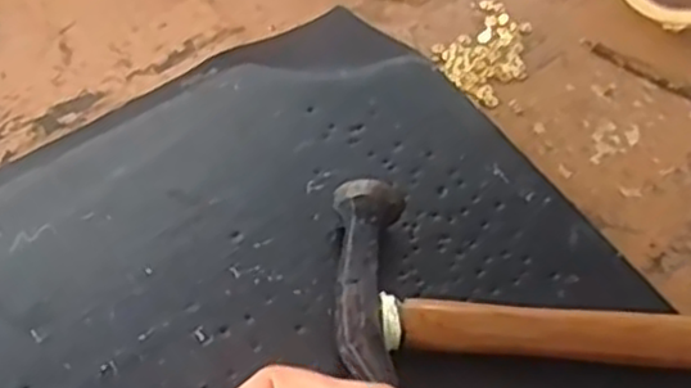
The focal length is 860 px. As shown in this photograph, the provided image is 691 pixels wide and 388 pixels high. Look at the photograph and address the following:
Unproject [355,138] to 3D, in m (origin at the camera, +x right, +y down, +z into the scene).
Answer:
(0.004, -0.031, 0.486)

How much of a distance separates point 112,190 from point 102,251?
3.6cm

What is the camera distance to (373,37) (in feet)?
1.803

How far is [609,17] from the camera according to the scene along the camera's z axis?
0.590m

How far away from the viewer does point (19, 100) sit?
0.494 meters

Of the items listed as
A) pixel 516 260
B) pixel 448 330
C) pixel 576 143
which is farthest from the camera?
pixel 576 143

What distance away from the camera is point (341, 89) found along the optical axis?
50.2cm

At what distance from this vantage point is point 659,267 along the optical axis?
1.616ft

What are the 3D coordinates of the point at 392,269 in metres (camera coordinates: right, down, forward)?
(0.023, 0.039, 0.452)

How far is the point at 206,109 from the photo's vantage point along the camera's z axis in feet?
1.578

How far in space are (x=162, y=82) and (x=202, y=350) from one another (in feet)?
0.608

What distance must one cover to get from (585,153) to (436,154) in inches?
3.91

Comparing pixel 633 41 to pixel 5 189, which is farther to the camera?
pixel 633 41

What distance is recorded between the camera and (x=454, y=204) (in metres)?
0.474

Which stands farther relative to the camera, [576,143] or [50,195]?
[576,143]

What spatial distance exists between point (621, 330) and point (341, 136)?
175mm

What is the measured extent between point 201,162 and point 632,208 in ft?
0.803

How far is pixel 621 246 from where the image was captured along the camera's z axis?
494 mm

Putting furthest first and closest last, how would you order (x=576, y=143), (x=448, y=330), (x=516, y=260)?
1. (x=576, y=143)
2. (x=516, y=260)
3. (x=448, y=330)

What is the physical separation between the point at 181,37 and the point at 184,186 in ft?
0.407

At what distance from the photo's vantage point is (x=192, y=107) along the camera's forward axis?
480 mm

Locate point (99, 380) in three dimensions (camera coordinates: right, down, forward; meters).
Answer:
(-0.116, 0.088, 0.392)
